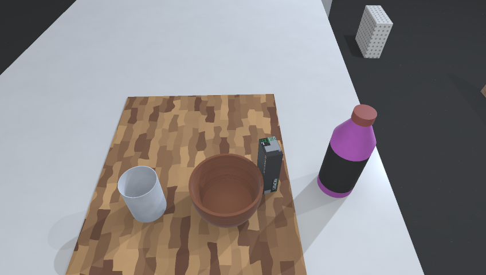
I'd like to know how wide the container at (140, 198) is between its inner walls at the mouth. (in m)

approximately 0.05 m

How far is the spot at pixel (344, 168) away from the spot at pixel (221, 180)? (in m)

approximately 0.20 m

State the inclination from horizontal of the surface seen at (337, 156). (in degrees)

approximately 90 degrees

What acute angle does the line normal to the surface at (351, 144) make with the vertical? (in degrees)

approximately 62 degrees

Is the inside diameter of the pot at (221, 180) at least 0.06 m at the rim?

yep

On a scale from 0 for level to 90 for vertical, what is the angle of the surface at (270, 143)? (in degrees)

approximately 0 degrees

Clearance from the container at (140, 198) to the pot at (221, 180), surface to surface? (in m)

approximately 0.04 m

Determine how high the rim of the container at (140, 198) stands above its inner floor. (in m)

approximately 0.07 m

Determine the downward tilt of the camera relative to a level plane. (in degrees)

approximately 47 degrees

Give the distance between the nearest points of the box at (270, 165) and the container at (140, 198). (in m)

approximately 0.16 m

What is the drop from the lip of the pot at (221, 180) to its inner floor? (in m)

approximately 0.06 m

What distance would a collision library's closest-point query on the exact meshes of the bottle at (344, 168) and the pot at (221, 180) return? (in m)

approximately 0.10 m

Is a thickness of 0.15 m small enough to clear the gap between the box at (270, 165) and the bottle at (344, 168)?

nope

